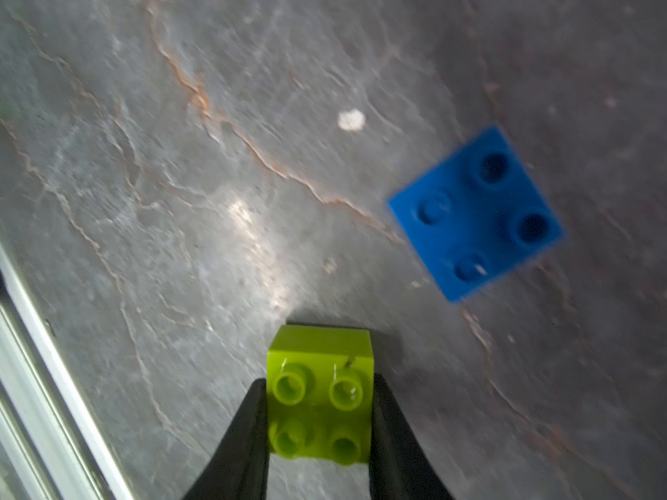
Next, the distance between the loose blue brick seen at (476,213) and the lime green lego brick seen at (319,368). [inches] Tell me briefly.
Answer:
Just about 2.3 inches.
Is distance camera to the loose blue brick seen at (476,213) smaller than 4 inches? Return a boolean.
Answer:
true
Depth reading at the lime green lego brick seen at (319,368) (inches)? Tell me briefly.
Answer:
It's 3.3 inches away.
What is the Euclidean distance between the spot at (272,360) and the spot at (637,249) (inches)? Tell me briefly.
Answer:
I'd say 4.4 inches.
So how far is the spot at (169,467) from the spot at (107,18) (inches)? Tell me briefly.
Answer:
I'd say 6.7 inches.
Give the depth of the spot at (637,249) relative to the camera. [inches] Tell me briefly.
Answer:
Estimated at 3.5 inches.
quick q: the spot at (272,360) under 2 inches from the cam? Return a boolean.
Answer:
false
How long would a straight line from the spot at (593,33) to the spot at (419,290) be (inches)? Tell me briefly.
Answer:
Roughly 3.3 inches in a straight line.
